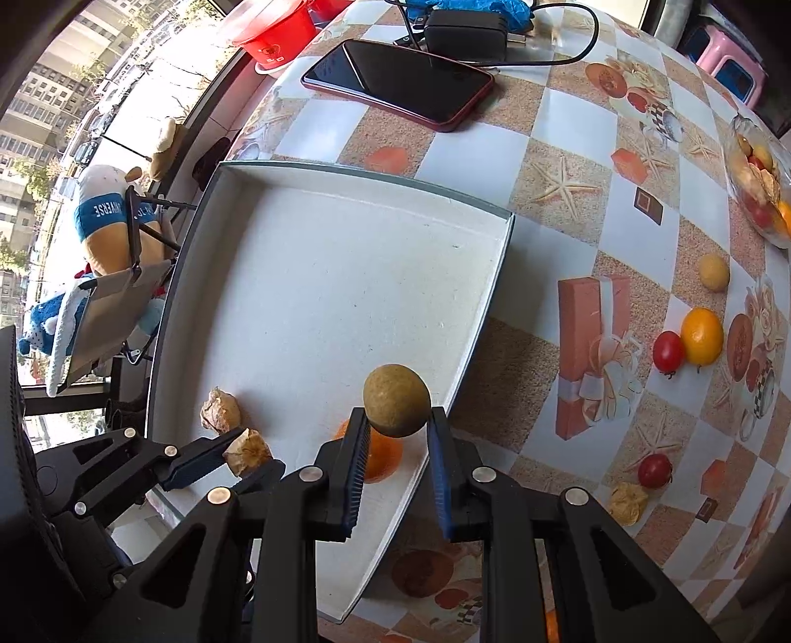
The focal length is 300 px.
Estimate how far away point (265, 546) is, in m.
0.050
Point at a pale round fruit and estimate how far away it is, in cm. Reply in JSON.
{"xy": [396, 400], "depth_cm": 10.3}
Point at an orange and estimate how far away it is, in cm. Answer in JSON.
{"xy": [385, 452], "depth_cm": 14.2}
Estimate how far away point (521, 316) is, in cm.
15.6
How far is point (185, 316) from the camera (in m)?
0.183
